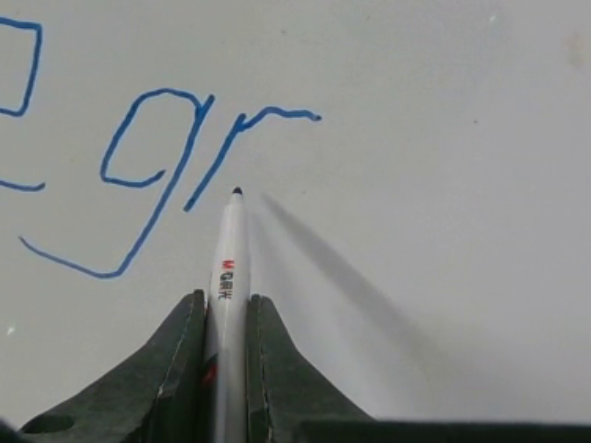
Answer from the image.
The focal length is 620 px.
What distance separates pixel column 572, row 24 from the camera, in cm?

Roughly 17.4 cm.

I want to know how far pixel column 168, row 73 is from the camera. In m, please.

It's roughly 0.198 m from the lens.

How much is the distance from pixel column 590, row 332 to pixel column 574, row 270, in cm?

My estimate is 2.2 cm.

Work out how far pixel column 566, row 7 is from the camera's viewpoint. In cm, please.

Its depth is about 17.2 cm.

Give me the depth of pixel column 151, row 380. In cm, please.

9.2 cm from the camera.

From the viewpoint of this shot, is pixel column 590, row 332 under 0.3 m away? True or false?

true

